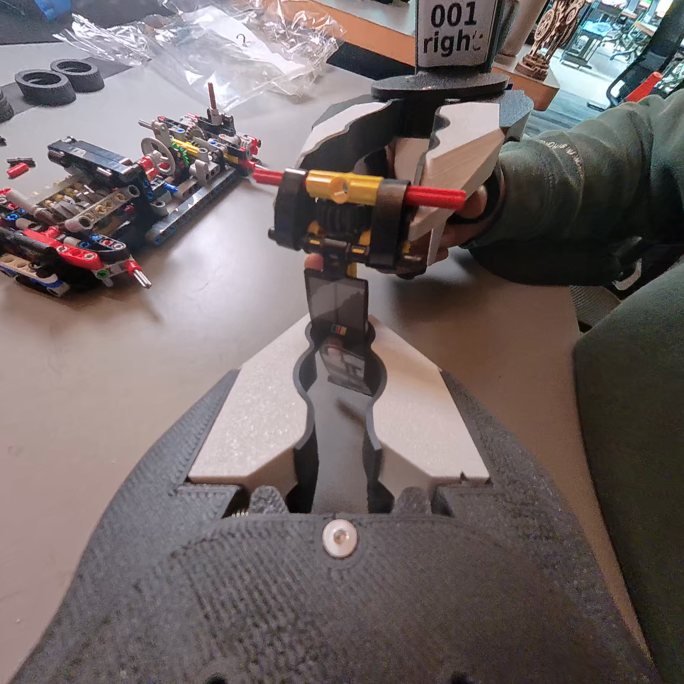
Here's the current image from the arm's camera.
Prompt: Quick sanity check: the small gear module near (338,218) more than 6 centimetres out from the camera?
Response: Yes.

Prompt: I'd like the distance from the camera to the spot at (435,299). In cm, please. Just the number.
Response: 24.9

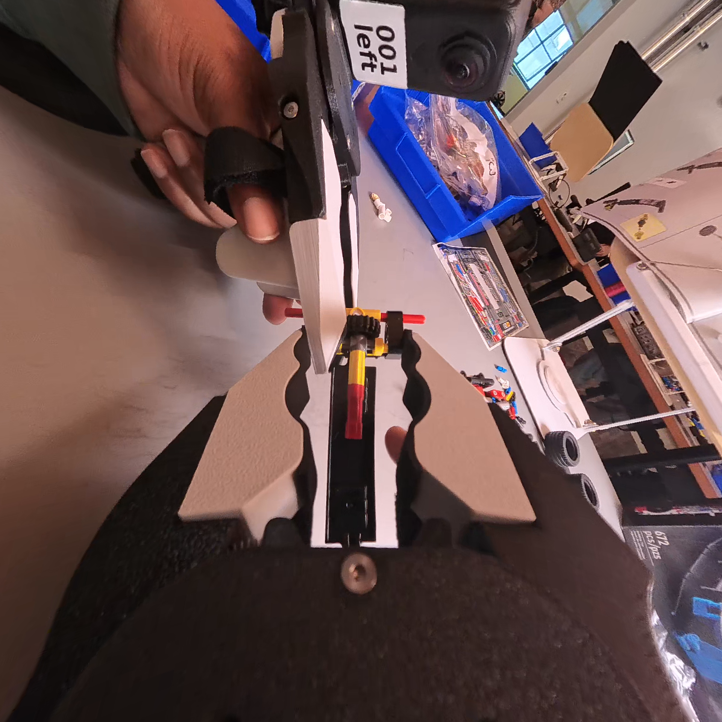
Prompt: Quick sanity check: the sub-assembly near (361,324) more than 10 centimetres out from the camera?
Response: Yes.

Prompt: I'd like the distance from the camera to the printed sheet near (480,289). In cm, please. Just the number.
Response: 45.9

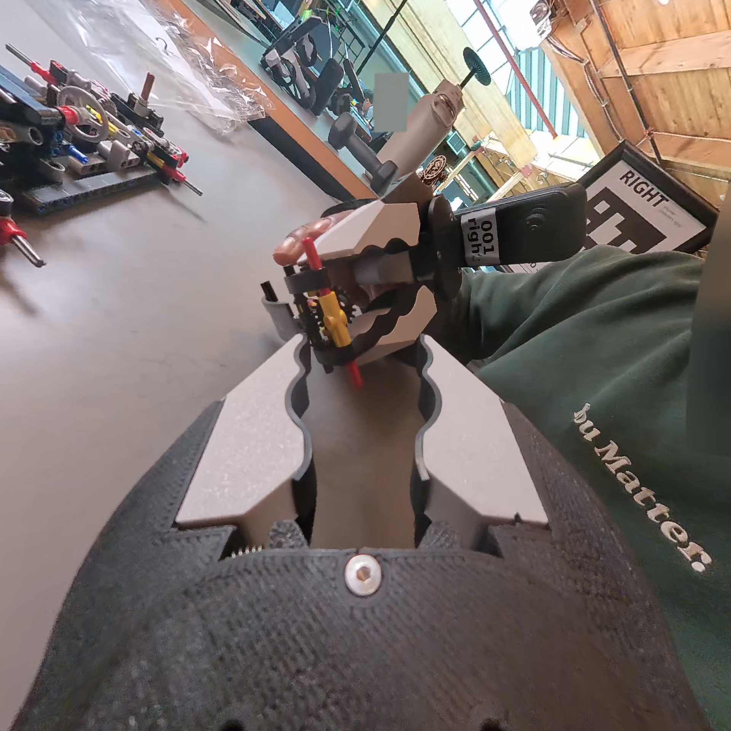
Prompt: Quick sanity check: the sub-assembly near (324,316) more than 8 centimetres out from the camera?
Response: Yes.

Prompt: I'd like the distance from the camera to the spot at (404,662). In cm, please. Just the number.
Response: 4.1

